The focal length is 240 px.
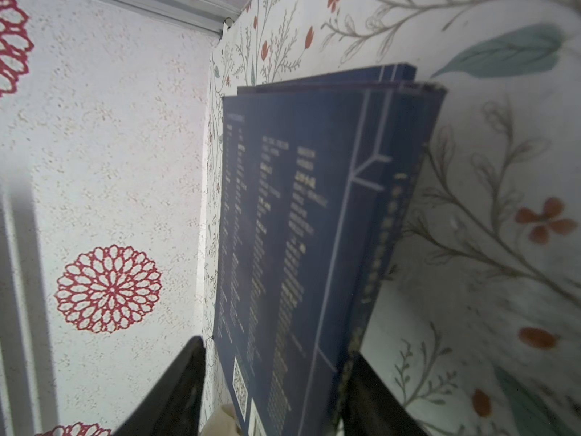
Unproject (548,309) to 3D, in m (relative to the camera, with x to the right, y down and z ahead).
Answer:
(0.075, 0.025, 0.079)

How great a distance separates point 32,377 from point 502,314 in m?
0.664

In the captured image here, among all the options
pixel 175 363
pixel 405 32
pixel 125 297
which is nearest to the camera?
pixel 175 363

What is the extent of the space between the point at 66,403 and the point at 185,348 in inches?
24.27

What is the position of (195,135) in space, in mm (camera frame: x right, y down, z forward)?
(-184, -149, 452)

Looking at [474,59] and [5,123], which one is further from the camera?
[5,123]

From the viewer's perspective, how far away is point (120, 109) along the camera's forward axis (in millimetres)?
381

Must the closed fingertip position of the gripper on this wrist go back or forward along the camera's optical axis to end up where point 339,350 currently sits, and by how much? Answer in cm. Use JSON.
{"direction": "back", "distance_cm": 1.8}

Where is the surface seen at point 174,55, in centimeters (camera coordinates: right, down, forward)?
(-20.3, -26.3, 40.3)

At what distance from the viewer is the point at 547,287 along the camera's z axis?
0.259 feet

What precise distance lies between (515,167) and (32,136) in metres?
0.530

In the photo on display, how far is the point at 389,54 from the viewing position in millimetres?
119

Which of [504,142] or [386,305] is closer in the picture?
[504,142]

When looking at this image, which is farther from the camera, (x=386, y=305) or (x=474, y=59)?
(x=386, y=305)

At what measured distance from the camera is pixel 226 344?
0.555 ft

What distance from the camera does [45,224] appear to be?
363 millimetres

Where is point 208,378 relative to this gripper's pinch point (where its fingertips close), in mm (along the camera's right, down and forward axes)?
(-155, 247, 378)

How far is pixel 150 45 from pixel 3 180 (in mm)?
295

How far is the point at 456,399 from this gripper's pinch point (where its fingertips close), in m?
0.073

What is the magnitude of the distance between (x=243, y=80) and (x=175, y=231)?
1.053ft

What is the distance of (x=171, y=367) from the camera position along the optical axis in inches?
2.93

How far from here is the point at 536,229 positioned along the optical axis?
80 mm

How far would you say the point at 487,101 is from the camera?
89mm

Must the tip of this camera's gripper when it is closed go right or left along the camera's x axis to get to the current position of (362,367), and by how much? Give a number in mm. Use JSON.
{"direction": "right", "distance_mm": 30}

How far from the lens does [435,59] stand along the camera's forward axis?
102mm

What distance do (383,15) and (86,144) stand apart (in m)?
0.453

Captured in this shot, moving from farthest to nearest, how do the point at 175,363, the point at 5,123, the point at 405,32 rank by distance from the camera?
the point at 5,123
the point at 405,32
the point at 175,363
